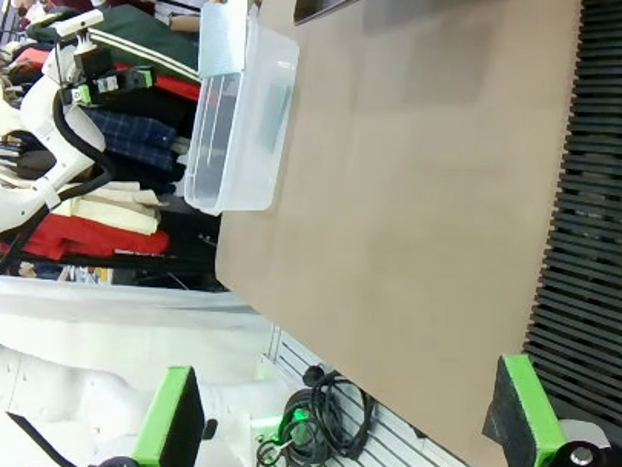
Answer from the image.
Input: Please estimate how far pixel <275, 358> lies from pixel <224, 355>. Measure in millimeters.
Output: Approximately 1097 millimeters.
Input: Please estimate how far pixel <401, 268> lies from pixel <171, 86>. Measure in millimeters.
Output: Approximately 1551 millimeters.
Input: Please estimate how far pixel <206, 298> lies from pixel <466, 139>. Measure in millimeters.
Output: Approximately 2136 millimeters.
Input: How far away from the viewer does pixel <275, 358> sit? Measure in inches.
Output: Approximately 45.6 inches.
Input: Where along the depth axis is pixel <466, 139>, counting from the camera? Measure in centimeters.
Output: Approximately 54.6 centimeters.
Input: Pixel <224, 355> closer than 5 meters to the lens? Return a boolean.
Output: True
